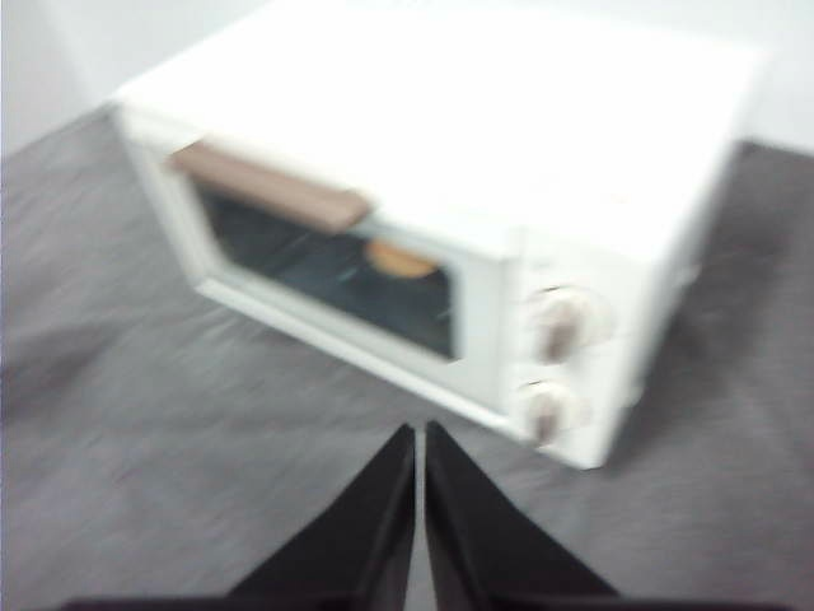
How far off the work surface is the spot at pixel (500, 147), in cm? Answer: 20.6
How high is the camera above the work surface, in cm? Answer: 36.4
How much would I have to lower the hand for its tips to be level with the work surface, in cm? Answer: 25.5
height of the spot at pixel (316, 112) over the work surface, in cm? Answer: 20.6
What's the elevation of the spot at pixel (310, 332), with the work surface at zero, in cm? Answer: 2.8
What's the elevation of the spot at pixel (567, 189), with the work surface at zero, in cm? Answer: 20.6
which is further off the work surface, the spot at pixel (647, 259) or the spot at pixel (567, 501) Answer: spot at pixel (647, 259)
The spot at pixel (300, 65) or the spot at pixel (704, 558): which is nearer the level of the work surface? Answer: spot at pixel (704, 558)
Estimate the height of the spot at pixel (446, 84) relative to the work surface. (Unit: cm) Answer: 20.7
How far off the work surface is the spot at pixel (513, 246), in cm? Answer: 18.8
